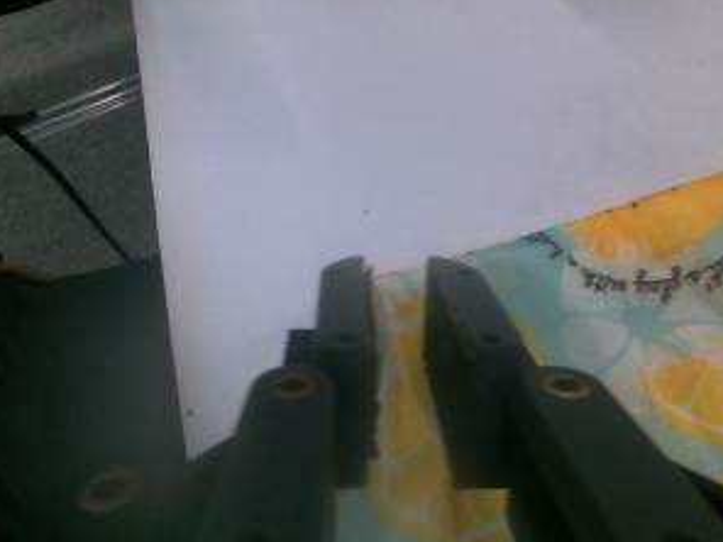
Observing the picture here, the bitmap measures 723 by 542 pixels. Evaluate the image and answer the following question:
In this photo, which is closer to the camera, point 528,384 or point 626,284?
point 528,384

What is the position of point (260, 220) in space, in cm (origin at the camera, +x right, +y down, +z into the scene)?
(-3.0, -1.5, 15.7)

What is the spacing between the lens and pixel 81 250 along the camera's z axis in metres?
1.070

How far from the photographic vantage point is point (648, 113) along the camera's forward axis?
0.153 m

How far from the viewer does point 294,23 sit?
198 millimetres

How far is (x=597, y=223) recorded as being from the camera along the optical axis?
0.117 meters

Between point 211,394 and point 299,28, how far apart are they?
14.1cm

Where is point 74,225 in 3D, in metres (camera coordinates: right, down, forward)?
(-0.608, -0.096, 1.105)

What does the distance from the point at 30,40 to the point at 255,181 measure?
5.630 feet

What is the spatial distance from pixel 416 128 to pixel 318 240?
0.048m

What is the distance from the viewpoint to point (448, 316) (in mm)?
87

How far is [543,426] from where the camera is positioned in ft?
0.204

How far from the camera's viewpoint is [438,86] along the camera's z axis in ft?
0.561

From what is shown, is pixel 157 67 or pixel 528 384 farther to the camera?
pixel 157 67

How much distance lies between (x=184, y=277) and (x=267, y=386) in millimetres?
86

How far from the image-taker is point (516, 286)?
0.111 meters

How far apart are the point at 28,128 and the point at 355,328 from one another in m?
1.509

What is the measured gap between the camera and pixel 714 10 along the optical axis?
0.167m

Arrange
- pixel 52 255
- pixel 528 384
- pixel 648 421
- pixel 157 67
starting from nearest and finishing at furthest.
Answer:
pixel 528 384
pixel 648 421
pixel 157 67
pixel 52 255

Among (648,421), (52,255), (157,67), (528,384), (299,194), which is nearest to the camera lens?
(528,384)

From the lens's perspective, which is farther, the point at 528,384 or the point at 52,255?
the point at 52,255

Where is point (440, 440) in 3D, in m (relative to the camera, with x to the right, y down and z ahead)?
(0.014, 0.030, 0.094)
